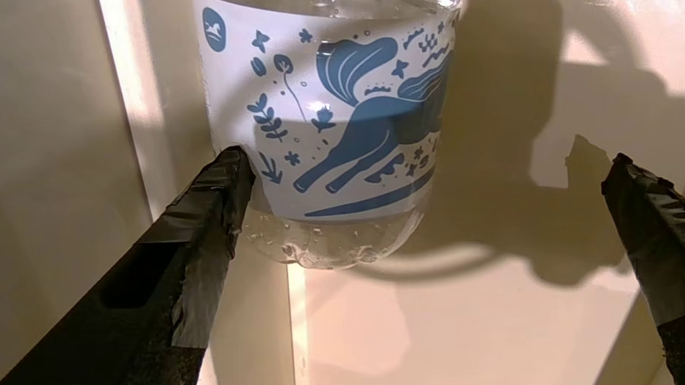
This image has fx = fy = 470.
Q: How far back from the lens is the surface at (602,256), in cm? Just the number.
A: 17.0
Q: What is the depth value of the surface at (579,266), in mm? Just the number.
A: 176
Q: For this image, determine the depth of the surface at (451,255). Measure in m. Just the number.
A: 0.193
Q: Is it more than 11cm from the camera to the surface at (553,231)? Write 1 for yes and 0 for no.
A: 1
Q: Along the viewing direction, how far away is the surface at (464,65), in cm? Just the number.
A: 14.9
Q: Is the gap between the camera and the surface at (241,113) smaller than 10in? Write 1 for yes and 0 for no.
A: 1
